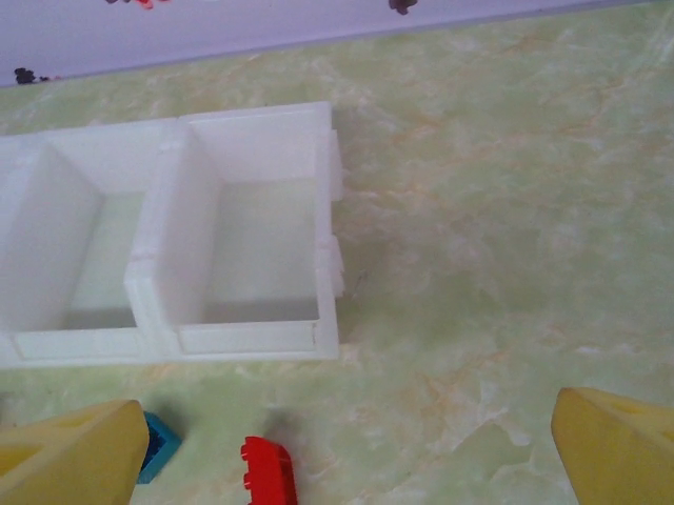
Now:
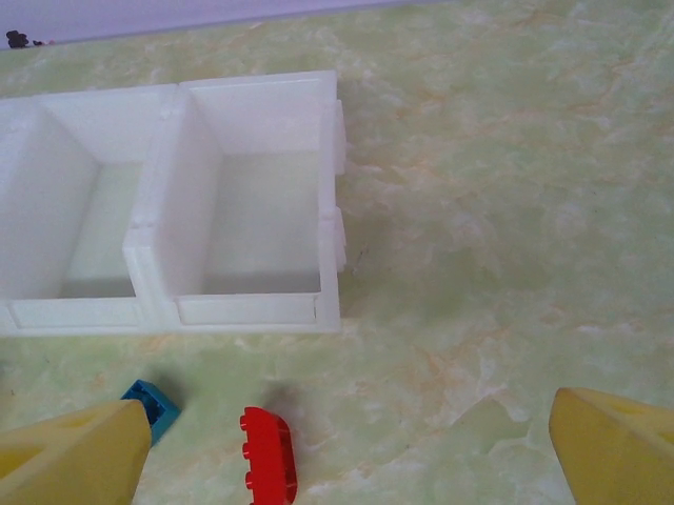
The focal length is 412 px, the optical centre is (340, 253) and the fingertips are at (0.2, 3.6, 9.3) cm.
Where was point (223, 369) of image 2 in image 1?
[224, 398]
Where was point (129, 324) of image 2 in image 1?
[130, 354]
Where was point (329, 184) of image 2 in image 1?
[324, 213]
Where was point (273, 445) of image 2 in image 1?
[274, 474]
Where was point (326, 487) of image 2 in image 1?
out of view
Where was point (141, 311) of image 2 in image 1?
[142, 341]
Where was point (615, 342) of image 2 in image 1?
[615, 363]
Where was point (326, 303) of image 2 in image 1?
[325, 330]
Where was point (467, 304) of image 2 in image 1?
[465, 327]
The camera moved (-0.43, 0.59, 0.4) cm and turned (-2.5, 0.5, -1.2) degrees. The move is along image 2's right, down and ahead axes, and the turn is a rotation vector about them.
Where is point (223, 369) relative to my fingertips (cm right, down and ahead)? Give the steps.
Same point in image 1: (224, 398)
Lens distortion: small
Without the rotation = (224, 398) rotated by (2.5, -0.5, 1.2) degrees = (219, 376)
Shift in y = 376 - 369 = 7 px, too small to triangulate
Estimated depth ≈ 29.1 cm
Right of the camera = (x - centre x) * depth / focal length = (223 - 340) * 29.1 / 412 = -8.3 cm
Down from the camera = (y - centre y) * depth / focal length = (369 - 253) * 29.1 / 412 = 8.2 cm
From the fingertips = (right, down, depth) - fingertips = (-8.3, 8.2, 29.1) - (0.2, 3.6, 9.3) = (-8.5, 4.6, 19.8) cm
Between the fingers? no
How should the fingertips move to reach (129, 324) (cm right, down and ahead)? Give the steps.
Same point in image 1: (130, 354)
Lens distortion: small
Without the rotation = (130, 354) rotated by (2.5, -0.5, 1.2) degrees = (126, 331)
Shift in y = 331 - 324 = 7 px, too small to triangulate
Estimated depth ≈ 27.5 cm
Right of the camera = (x - centre x) * depth / focal length = (129 - 340) * 27.5 / 412 = -14.1 cm
Down from the camera = (y - centre y) * depth / focal length = (324 - 253) * 27.5 / 412 = 4.7 cm
From the fingertips = (right, down, depth) - fingertips = (-14.1, 4.7, 27.5) - (0.2, 3.6, 9.3) = (-14.3, 1.1, 18.2) cm
Between the fingers? no
